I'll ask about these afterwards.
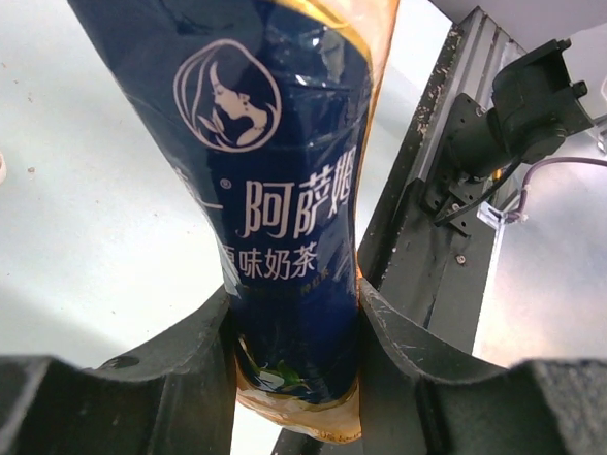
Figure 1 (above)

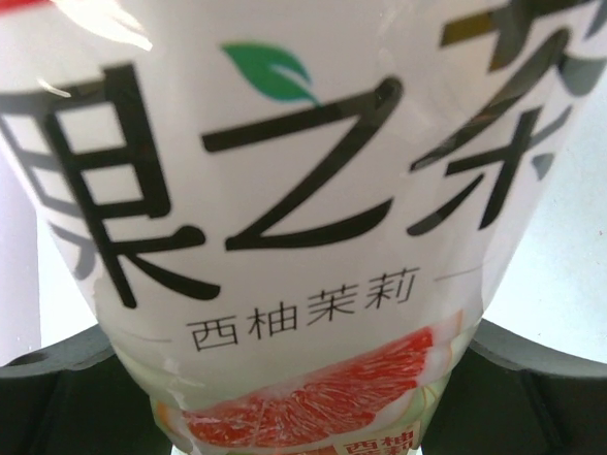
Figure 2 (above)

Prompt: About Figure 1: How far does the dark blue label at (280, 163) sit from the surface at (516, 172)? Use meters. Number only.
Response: 0.541

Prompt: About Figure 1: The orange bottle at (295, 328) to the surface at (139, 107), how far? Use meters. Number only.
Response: 0.063

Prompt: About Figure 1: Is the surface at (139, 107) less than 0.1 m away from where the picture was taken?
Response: Yes

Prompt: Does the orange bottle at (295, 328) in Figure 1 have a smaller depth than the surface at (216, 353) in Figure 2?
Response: No

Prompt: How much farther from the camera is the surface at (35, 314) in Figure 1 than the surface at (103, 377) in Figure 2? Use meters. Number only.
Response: 0.169

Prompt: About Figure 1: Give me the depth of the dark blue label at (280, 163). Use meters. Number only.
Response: 0.074

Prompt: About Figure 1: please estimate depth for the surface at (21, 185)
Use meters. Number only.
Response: 0.273

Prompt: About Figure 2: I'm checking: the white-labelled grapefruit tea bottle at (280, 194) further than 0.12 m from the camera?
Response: No

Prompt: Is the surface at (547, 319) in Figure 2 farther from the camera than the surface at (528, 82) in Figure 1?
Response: No

